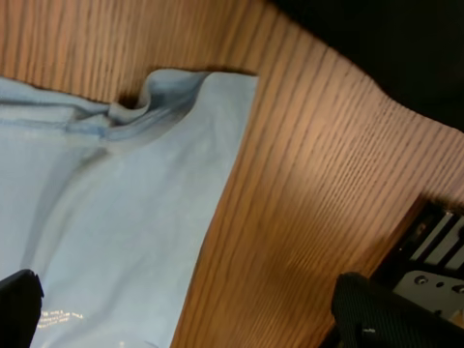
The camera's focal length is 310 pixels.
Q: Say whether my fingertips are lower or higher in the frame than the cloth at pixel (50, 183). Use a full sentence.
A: In the frame, the fingertips appear lower than the cloth at pixel (50, 183).
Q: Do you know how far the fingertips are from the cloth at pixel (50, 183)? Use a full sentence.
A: The distance from the fingertips to the cloth at pixel (50, 183) is 0.19 m.
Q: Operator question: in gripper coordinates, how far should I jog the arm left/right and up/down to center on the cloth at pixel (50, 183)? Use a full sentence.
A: To line the gripper up with the cloth at pixel (50, 183) in its own frame, it should move 0.11 m left and 0.04 m down.
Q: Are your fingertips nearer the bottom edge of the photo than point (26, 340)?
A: No.
